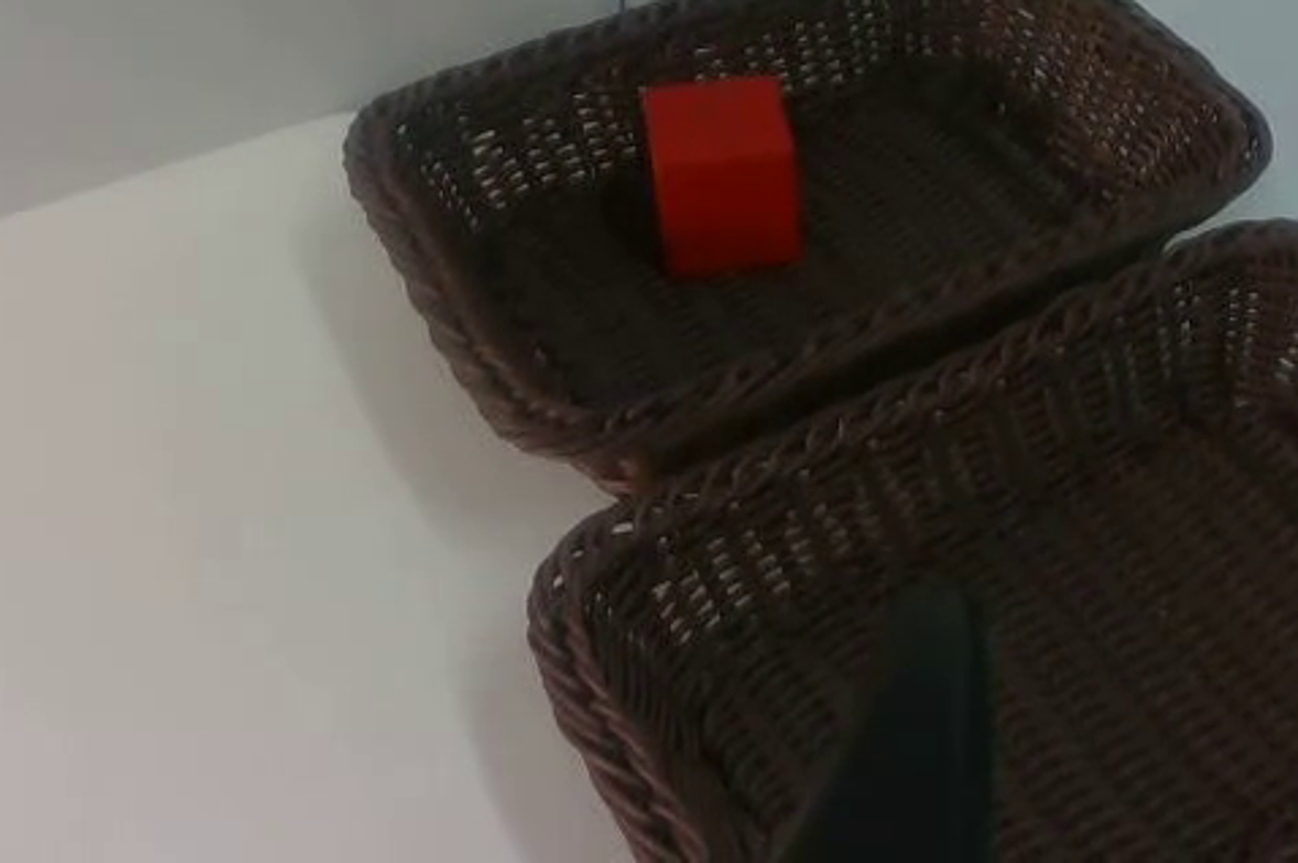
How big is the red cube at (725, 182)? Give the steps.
Real size ≈ 6.8 cm
Edges: (713, 82), (736, 270)
Size in pixels = √((736 - 713)² + (270 - 82)²) = 189 px
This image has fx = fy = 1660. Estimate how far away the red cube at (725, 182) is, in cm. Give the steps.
Distance = focal length · real size / size in pixels = 1660 · 6.8 / 189 = 59.7 cm
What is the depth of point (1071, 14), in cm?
65.3
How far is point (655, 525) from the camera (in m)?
0.471
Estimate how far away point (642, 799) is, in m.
0.409
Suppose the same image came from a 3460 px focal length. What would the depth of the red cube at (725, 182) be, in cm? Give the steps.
Distance = focal length · real size / size in pixels = 3460 · 6.8 / 189 = 124.5 cm
